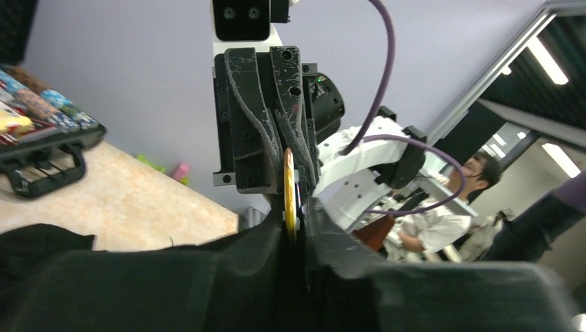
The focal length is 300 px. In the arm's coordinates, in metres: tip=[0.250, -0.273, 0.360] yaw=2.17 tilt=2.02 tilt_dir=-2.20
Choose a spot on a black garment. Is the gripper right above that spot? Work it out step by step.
Black garment: pixel (33, 243)
Spot straight below the gripper: (297, 204)
Offset right in the picture ≈ -0.200 m
Offset up in the picture ≈ 0.204 m (measured parallel to the ground, though from here the point appears below the landing spot)
Picture right, in the arm's axes = (cos(yaw), sin(yaw)) = (cos(2.17), sin(2.17)) = (-0.564, 0.826)
Picture up, in the arm's axes = (-sin(yaw), cos(yaw)) = (-0.826, -0.564)
Move = offset right × picture right + offset up × picture up = -0.200 × (-0.564, 0.826) + 0.204 × (-0.826, -0.564) = (-0.056, -0.280) m
Goal = tip + move = (0.250, -0.273) + (-0.056, -0.280) = (0.194, -0.553) m
Distance to move = √((-0.056)² + (-0.280)²) = 0.286 m
Lined up (within 0.02 m)? 0.286 ≥ 0.02, so no
